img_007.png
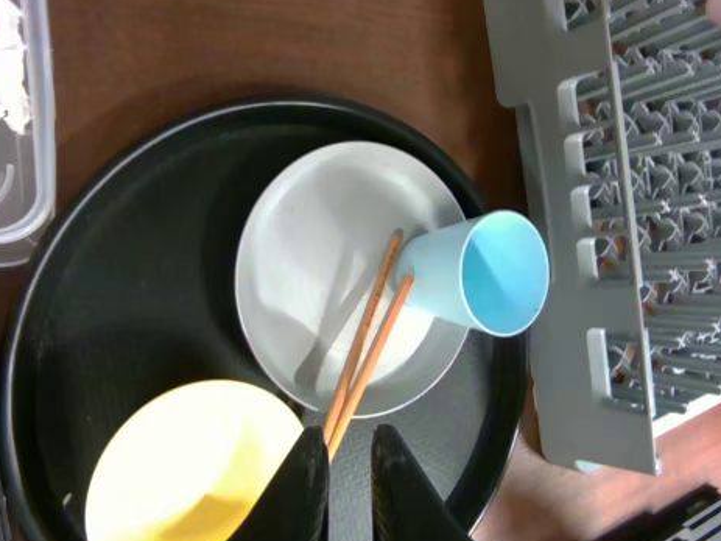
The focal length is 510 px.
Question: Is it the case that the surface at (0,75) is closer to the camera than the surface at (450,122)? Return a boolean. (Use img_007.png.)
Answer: true

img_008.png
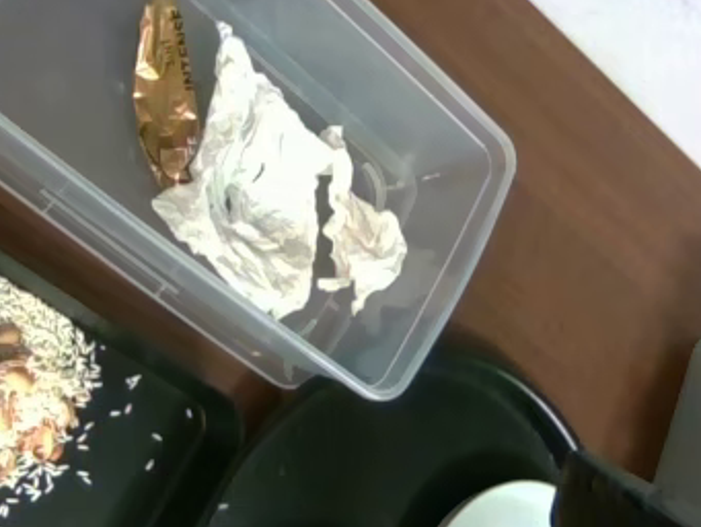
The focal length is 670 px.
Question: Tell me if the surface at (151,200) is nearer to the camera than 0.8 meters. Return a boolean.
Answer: true

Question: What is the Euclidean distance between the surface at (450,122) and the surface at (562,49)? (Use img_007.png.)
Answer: 0.096 meters

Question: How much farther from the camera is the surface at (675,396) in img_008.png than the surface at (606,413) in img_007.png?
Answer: 0.265 meters

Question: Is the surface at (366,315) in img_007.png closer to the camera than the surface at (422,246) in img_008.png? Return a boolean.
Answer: true

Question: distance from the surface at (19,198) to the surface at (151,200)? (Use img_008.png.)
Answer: 0.079 meters

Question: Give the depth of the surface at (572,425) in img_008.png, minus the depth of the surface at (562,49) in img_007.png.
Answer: 0.211 meters

